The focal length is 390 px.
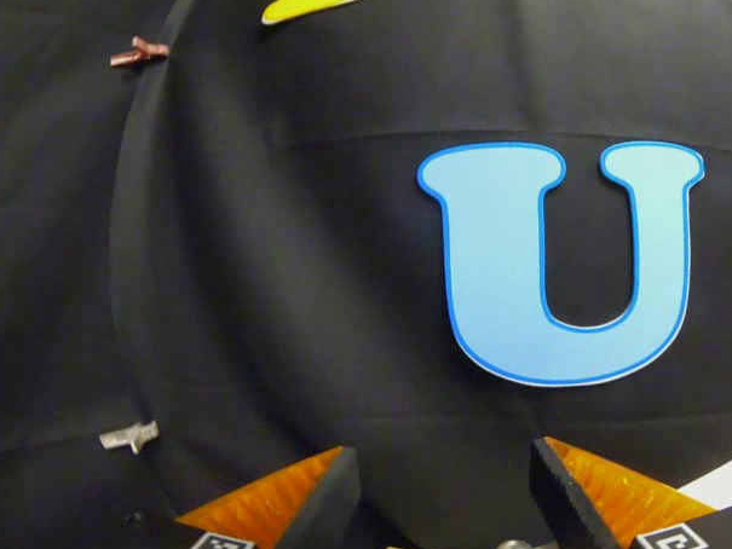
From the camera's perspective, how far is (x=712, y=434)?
29.0cm

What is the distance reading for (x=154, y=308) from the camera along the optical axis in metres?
0.534

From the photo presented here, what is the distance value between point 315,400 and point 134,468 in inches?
14.50

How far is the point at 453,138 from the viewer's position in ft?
1.308

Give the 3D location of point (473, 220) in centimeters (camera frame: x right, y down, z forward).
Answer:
(11.3, -6.6, 39.5)

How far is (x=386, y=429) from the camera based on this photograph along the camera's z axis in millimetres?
443

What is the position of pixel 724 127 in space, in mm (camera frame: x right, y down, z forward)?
(401, -204, 271)

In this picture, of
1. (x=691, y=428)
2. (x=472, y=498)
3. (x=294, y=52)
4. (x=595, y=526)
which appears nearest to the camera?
(x=595, y=526)

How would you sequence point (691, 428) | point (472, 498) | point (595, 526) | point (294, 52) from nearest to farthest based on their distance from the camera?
point (595, 526)
point (691, 428)
point (472, 498)
point (294, 52)

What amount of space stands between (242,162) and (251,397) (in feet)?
1.191

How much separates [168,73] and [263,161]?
33.6cm

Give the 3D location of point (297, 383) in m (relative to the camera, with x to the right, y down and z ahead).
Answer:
(-0.092, 0.158, 0.476)

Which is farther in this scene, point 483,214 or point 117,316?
point 117,316

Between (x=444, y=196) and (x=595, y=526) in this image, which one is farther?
(x=444, y=196)

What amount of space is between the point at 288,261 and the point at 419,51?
339 millimetres

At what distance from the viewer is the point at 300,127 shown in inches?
18.36

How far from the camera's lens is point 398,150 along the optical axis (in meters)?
0.422

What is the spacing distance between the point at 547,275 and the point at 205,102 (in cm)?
55.2

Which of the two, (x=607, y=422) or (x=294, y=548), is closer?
(x=294, y=548)

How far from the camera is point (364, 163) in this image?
1.436 ft

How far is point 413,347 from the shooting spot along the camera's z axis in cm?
43.2

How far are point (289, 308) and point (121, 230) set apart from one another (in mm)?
332

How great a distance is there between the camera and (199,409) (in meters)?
0.528
